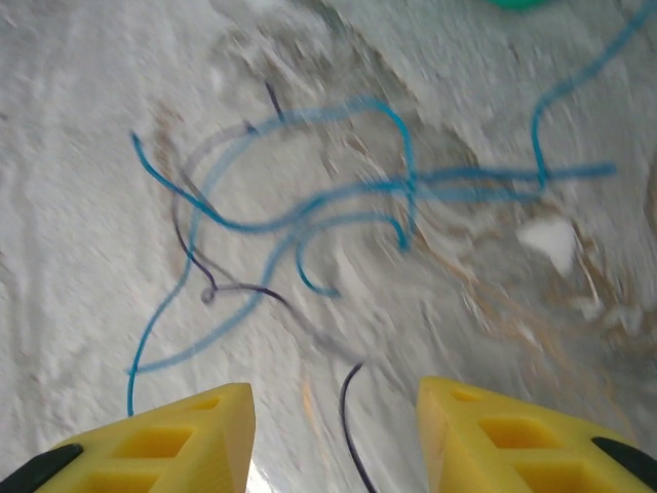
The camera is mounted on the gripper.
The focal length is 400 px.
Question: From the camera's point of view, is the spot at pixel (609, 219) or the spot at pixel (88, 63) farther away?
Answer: The spot at pixel (88, 63).

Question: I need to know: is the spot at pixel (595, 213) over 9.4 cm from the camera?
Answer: Yes.

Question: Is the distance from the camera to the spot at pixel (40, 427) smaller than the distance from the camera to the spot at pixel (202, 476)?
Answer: No.

